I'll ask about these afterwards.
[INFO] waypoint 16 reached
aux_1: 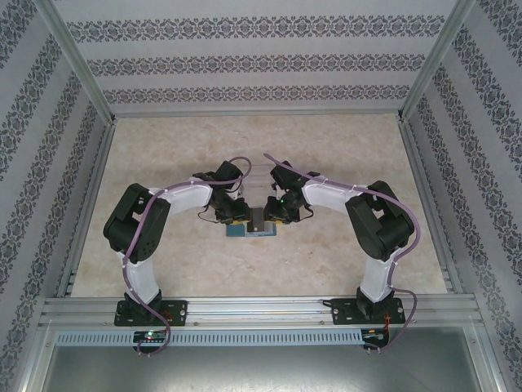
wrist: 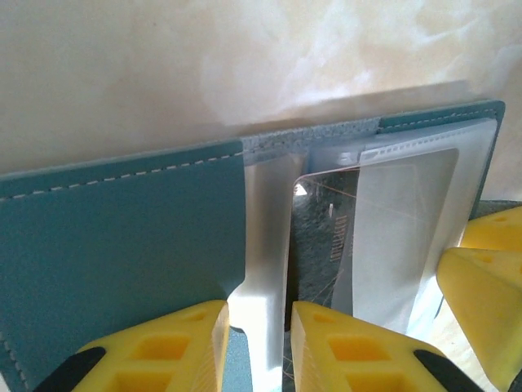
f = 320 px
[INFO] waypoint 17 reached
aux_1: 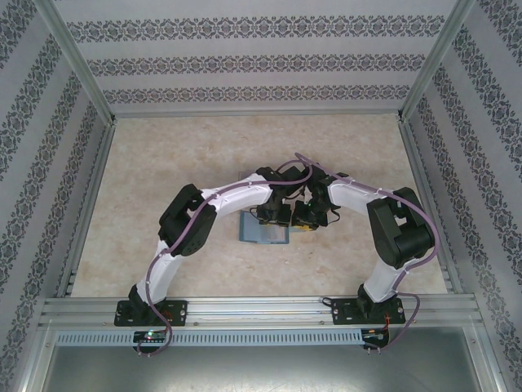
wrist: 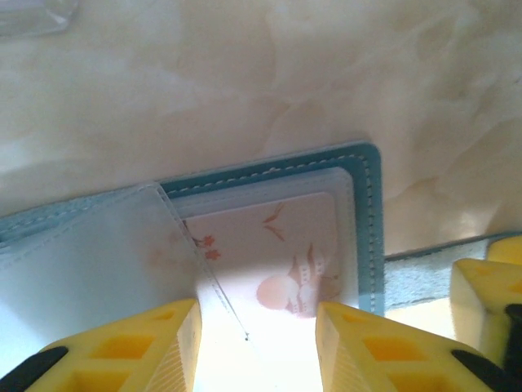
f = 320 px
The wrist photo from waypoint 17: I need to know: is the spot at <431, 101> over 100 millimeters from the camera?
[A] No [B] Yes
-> A
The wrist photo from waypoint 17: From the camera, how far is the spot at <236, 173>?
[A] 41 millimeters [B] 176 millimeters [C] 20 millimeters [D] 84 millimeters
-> D
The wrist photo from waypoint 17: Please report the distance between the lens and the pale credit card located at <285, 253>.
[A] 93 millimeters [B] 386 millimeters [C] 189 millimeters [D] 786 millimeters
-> A
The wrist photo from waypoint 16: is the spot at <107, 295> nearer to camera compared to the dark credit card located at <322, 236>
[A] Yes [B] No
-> A
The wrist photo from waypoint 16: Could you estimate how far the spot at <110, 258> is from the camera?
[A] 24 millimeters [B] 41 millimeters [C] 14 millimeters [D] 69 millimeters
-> D
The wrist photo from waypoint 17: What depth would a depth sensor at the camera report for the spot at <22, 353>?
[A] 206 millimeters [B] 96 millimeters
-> B
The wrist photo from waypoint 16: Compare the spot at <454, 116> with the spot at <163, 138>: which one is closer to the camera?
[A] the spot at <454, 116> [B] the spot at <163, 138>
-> B
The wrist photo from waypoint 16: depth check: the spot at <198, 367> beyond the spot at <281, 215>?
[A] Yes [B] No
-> B
